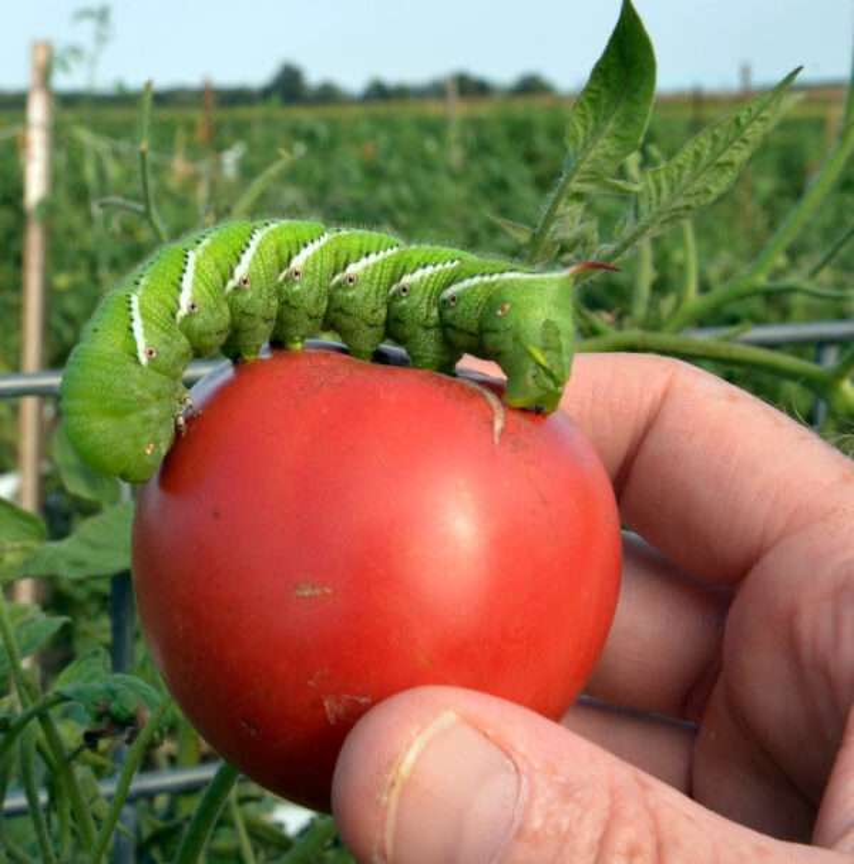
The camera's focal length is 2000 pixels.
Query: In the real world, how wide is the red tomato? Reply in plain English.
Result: About 2.5 inches, judging by the image.
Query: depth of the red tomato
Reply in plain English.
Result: Approximately 10.2 inches.
